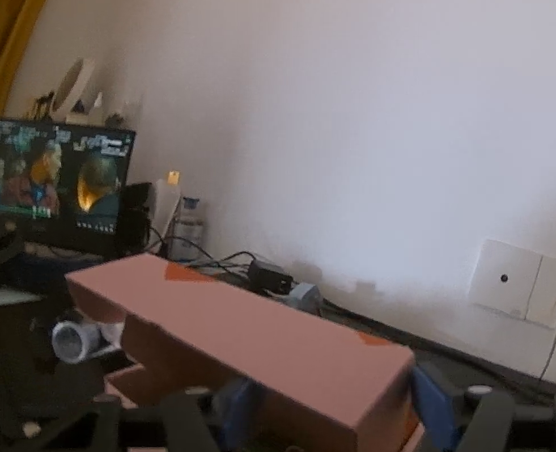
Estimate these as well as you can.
depth reading for point x=338, y=292: 66.1 centimetres
depth reading for the pink cardboard box @ x=274, y=339: 14.2 centimetres
depth reading for point x=363, y=353: 13.2 centimetres
depth reading for point x=505, y=209: 49.7 centimetres
